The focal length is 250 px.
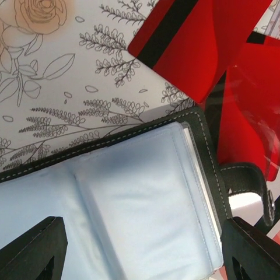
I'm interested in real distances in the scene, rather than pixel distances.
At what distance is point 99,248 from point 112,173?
4.5cm

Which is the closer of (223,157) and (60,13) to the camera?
(60,13)

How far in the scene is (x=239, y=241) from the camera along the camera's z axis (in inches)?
3.23

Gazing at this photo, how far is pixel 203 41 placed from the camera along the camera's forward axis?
0.144m

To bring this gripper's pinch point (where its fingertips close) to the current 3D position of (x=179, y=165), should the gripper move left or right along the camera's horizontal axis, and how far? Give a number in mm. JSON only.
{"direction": "right", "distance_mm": 20}

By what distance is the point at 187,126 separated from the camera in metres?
0.144

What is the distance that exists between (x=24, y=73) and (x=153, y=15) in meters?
0.077

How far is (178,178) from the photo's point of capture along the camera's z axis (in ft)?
0.471

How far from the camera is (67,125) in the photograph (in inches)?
5.56

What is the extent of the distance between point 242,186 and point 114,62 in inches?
4.21

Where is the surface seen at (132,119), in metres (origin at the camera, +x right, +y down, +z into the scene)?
(-0.005, -0.012, 0.147)

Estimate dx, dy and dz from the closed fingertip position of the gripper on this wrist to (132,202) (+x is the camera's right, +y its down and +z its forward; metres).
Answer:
(-0.006, 0.001, 0.045)

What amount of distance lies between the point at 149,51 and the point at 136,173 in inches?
2.72

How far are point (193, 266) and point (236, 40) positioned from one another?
5.43 inches

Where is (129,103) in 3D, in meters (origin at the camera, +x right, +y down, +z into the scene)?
(-0.006, -0.021, 0.145)

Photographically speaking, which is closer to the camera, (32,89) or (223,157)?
(32,89)

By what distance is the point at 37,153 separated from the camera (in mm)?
141

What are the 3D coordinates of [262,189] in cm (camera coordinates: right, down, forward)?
(7.2, 3.0, 14.9)

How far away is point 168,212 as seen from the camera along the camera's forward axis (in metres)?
0.145

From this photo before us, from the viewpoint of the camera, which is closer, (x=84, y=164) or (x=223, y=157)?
(x=84, y=164)

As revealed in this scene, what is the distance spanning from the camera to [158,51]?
14.2 cm

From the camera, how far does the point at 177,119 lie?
0.144 metres

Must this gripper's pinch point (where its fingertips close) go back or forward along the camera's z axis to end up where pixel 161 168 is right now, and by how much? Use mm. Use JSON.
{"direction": "forward", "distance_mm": 46}

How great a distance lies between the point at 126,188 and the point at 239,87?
0.295 feet

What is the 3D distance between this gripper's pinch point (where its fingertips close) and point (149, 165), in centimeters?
4.9
